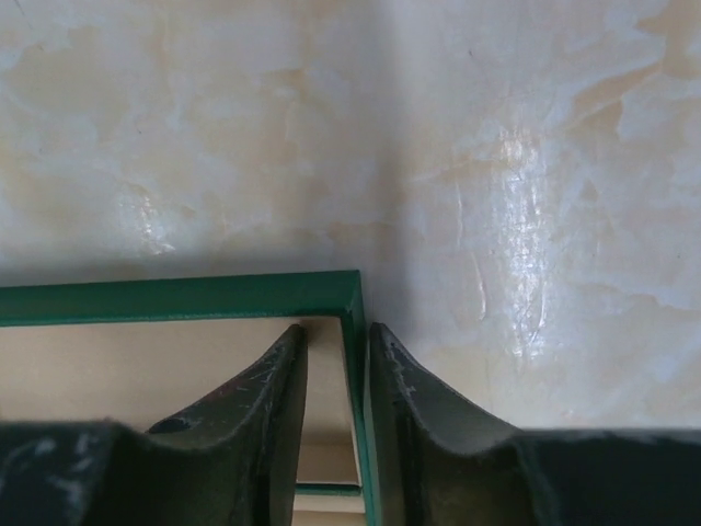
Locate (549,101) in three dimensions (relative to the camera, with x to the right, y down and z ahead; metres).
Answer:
(0.051, -0.041, 0.120)

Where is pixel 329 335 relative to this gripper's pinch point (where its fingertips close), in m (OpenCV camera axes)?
(-0.003, 0.002, 0.002)

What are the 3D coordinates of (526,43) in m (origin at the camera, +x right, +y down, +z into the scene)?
(0.043, -0.054, 0.116)

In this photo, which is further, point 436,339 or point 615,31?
point 436,339

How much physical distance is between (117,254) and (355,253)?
7.5cm

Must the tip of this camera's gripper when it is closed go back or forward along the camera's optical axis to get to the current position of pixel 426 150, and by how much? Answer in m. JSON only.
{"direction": "back", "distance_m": 0.021}

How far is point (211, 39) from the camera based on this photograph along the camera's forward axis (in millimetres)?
122

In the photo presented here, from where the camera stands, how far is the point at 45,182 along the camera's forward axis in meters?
0.142

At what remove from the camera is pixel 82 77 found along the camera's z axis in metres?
0.129

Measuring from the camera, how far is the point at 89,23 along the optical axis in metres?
0.124

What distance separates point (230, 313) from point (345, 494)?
7.5 centimetres

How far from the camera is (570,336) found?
14.4cm

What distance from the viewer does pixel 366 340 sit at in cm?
14.8

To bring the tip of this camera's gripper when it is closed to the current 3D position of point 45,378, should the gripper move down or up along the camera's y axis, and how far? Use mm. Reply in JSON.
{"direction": "down", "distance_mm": 21}

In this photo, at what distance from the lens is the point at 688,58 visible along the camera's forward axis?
0.371 feet

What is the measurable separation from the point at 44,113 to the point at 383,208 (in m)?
0.101

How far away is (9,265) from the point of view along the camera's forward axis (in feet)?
0.507

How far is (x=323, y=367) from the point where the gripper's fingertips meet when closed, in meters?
0.016

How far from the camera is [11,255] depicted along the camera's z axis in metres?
0.153

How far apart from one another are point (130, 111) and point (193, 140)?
19mm

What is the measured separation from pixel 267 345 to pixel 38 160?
0.291 feet

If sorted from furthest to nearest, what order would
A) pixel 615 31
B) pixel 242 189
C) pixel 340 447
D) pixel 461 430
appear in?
pixel 340 447
pixel 242 189
pixel 615 31
pixel 461 430

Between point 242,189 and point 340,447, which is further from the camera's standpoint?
point 340,447

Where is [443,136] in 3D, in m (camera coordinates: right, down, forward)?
(0.025, -0.034, 0.126)

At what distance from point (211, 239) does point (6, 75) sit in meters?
0.072

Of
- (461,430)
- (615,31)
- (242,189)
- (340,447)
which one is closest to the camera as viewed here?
(461,430)

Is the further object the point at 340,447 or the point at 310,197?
the point at 340,447
